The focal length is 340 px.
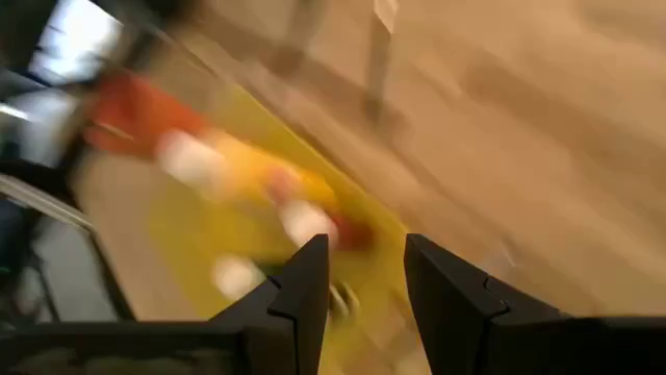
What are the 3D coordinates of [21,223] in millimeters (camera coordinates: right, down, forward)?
(-591, 67, 618)

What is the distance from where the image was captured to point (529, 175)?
26.4cm

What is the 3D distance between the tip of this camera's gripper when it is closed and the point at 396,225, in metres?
0.20

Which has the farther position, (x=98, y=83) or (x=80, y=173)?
(x=80, y=173)

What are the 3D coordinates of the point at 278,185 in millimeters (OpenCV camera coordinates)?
(-46, -1, 255)

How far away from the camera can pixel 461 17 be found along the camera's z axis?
1.046ft

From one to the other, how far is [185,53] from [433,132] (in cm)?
41.8

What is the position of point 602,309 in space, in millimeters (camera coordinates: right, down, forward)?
(178, 83, 226)

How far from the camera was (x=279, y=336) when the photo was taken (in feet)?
0.15

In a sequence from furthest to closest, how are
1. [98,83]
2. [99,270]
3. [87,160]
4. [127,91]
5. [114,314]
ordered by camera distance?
[87,160] > [98,83] > [99,270] > [114,314] > [127,91]

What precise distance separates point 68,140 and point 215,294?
459 mm

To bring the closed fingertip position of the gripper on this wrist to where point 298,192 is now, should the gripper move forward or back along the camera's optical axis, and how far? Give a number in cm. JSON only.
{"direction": "forward", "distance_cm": 16.5}

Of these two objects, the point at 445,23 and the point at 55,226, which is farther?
the point at 55,226

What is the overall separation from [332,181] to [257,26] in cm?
26.1

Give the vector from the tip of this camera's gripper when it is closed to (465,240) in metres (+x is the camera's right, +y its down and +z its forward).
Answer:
(0.093, 0.025, 0.167)

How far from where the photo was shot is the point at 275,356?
4.5cm

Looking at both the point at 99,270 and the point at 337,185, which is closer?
the point at 337,185

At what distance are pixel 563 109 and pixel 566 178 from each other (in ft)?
0.18

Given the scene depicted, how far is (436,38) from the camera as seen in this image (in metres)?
0.33

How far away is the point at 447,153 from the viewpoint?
0.977 feet

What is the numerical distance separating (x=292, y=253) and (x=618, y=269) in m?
0.27

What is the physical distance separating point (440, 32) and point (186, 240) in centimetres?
38.1

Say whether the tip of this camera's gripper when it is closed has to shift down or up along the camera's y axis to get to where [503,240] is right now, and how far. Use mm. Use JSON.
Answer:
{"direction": "down", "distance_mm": 23}

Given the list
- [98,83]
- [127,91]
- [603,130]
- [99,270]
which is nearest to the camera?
[603,130]

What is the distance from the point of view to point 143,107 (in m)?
0.33

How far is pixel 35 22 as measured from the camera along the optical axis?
0.67 metres

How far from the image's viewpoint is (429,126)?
31.1cm
